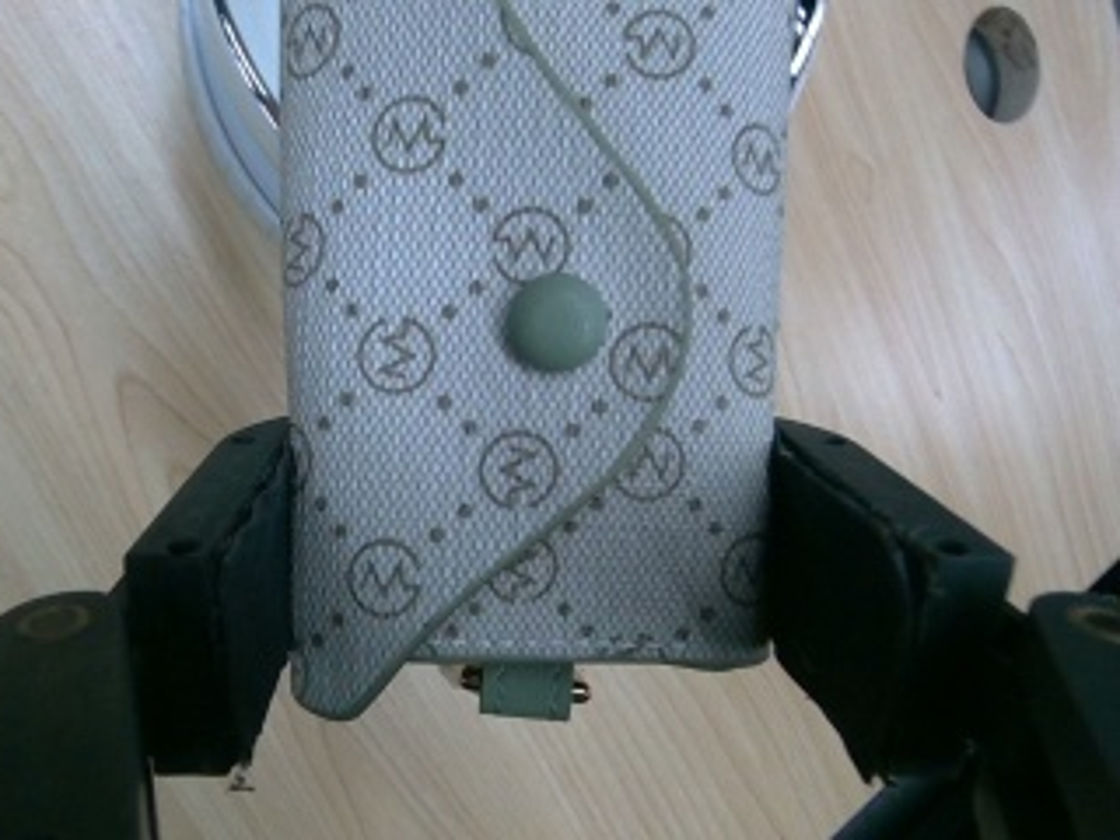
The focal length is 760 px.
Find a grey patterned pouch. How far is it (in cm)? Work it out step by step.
Pixel: (530, 141)
Edge pixels: (292, 358), (771, 358)
Span in the image = 771 - 292 = 479 px
True span ≈ 5.3 cm
Distance = focal length × true span / span in the image = 760 × 5.3 / 479 = 8.4 cm
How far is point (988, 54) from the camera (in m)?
0.331
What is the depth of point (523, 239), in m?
0.081
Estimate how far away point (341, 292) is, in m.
0.082
